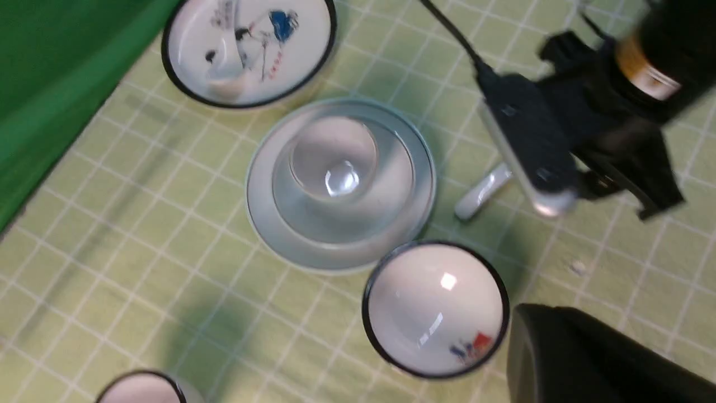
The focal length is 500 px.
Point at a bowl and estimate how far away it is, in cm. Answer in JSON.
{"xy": [436, 303], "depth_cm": 42.3}
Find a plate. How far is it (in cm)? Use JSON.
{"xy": [279, 31], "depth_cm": 54.2}
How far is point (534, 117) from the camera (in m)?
0.28
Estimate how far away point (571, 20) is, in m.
0.51
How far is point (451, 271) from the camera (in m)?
0.41
